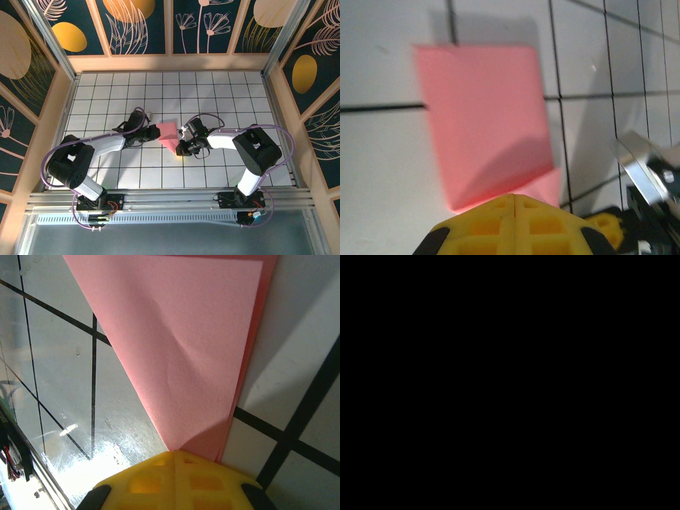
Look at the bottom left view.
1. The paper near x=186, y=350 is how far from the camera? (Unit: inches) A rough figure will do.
3 in.
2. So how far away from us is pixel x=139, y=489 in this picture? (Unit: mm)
73 mm.
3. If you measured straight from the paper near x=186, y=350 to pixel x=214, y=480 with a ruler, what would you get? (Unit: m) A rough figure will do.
0.05 m.
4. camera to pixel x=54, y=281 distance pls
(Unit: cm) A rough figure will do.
13 cm.
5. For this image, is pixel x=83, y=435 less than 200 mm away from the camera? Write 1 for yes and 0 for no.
1
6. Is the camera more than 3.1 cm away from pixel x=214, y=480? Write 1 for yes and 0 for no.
1
